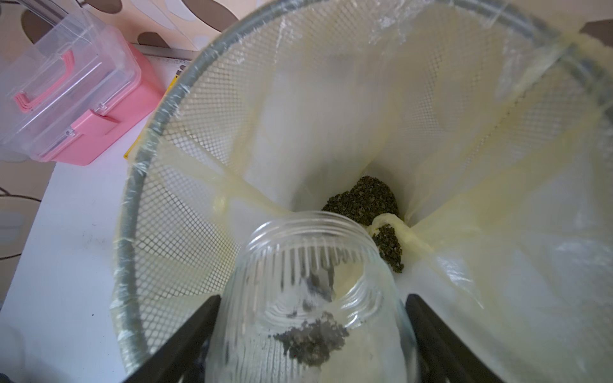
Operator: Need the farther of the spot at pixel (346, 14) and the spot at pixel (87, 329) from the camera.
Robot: spot at pixel (87, 329)
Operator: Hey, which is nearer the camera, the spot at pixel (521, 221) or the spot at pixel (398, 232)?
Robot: spot at pixel (521, 221)
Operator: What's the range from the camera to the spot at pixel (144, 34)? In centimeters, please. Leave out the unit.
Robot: 50.4
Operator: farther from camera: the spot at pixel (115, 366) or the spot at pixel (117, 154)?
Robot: spot at pixel (117, 154)
